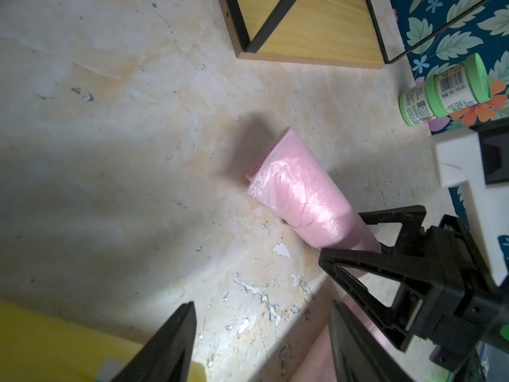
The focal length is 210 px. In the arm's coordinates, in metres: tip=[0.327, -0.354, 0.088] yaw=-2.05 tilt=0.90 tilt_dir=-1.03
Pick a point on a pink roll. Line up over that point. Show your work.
Pink roll: pixel (292, 186)
Where the gripper would land: (211, 291)
Gap right in the picture ≈ 0.036 m
Gap up in the picture ≈ 0.067 m
Picture right, in the arm's axes = (cos(yaw), sin(yaw)) = (cos(-2.05), sin(-2.05)) = (-0.461, -0.887)
Picture up, in the arm's axes = (-sin(yaw), cos(yaw)) = (0.887, -0.461)
Move = gap right × picture right + gap up × picture up = 0.036 × (-0.461, -0.887) + 0.067 × (0.887, -0.461) = (0.043, -0.063) m
Target = tip + move = (0.327, -0.354) + (0.043, -0.063) = (0.370, -0.417) m
Length of the move = √(0.043² + (-0.063)²) = 0.076 m
Lined up to begin with (within 0.02 m)? 0.076 ≥ 0.02, so no
